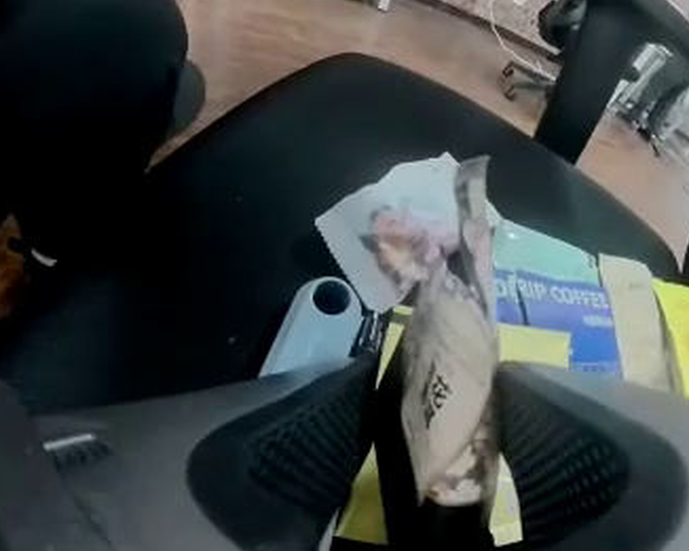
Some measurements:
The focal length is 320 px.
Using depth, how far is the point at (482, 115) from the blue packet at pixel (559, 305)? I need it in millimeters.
around 173 millimetres
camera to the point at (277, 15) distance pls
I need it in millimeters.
around 1132 millimetres
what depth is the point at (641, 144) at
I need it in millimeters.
around 1629 millimetres
